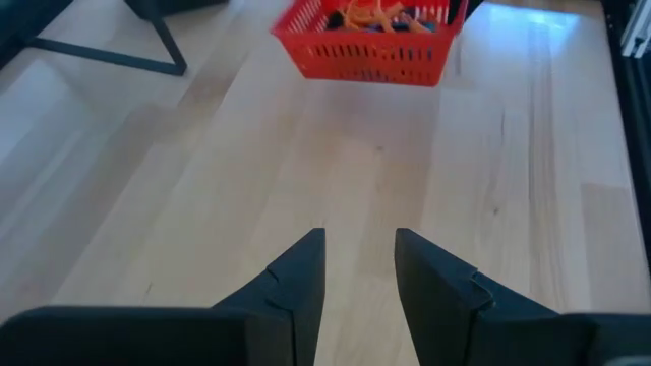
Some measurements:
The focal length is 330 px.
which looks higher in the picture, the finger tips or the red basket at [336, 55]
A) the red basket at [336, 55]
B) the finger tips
A
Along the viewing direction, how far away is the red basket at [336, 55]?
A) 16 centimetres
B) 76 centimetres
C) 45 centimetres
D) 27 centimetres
D
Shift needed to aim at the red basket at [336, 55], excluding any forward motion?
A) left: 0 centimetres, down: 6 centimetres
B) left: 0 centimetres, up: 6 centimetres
B
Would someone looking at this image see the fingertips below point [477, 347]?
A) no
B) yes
A
